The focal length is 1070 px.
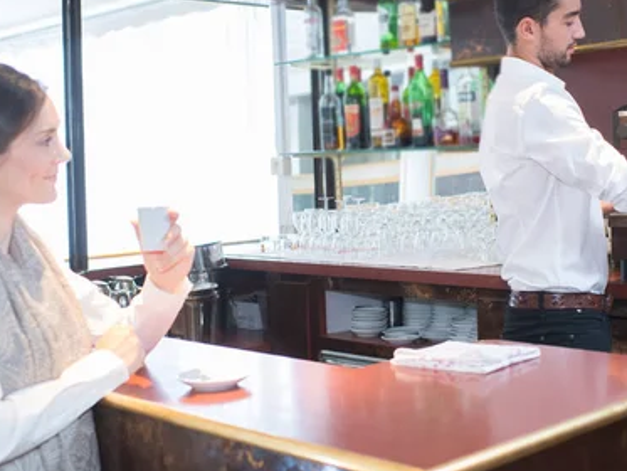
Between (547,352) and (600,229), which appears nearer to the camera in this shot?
(547,352)

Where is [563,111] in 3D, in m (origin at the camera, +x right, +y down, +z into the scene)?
(0.67, -0.33, 2.82)

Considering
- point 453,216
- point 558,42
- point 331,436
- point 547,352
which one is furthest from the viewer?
point 453,216

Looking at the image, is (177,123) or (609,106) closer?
(609,106)

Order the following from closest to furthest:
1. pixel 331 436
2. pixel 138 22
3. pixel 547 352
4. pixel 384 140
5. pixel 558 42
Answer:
pixel 331 436, pixel 547 352, pixel 558 42, pixel 384 140, pixel 138 22

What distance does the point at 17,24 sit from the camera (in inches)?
210

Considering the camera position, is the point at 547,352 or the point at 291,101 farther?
the point at 291,101

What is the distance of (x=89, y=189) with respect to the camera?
4.91 metres

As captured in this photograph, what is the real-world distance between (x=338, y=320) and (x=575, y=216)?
1581 millimetres

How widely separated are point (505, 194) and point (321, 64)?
7.93 feet

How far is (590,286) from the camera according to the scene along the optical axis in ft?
9.57

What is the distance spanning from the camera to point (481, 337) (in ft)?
11.8

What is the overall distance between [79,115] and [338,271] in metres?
1.28

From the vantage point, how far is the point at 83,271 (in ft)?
14.1

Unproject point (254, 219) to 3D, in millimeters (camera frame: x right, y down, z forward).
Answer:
(-322, -88, 5890)

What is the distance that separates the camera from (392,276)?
3866 millimetres

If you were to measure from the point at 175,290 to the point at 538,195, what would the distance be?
1.16m

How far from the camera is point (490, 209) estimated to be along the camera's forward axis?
13.1 ft

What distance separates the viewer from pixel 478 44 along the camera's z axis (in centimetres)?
452

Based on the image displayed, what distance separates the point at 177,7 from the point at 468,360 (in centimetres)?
418

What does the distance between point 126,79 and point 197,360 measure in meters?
4.26

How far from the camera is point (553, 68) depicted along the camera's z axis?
119 inches

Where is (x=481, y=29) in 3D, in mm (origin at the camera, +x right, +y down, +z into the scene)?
(713, -874, 4487)
